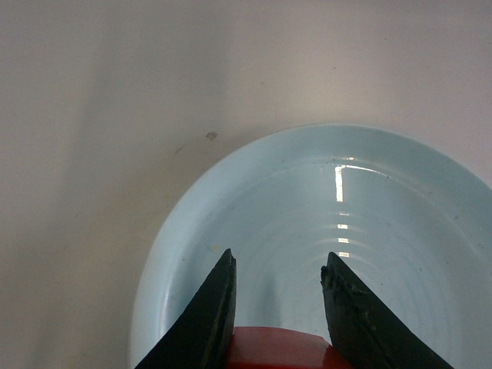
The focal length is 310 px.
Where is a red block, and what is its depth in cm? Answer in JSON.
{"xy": [277, 350], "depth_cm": 7.4}
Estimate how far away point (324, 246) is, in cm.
15.0
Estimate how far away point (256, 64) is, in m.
0.19
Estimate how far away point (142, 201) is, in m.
0.16
